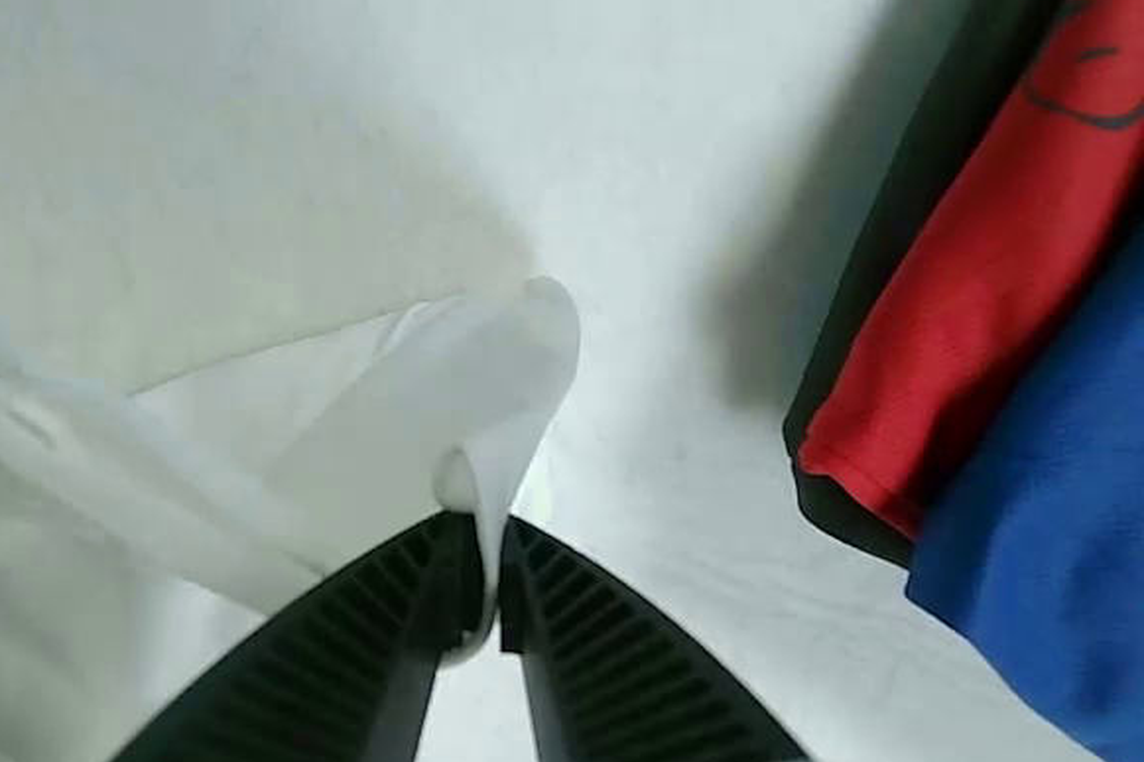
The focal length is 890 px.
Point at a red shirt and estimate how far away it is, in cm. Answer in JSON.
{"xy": [997, 266], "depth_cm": 17.5}
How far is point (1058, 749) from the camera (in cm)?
25.2
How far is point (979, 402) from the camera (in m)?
0.177
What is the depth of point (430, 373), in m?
0.171
